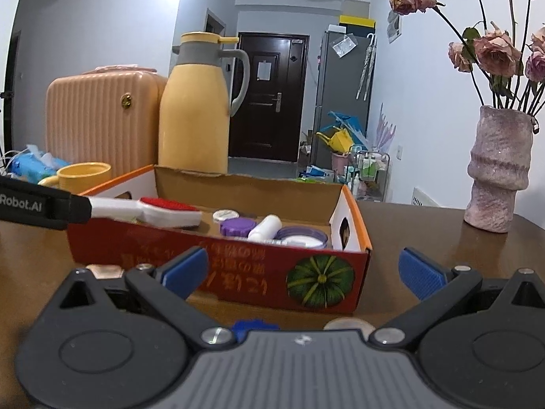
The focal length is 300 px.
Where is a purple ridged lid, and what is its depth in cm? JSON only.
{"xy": [236, 227], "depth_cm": 38.7}
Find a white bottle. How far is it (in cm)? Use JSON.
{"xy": [269, 225], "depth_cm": 38.1}
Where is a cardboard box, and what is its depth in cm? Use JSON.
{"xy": [269, 275], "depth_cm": 24.5}
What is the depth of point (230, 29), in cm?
412.9
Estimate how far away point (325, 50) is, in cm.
288.0
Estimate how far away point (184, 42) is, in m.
0.474
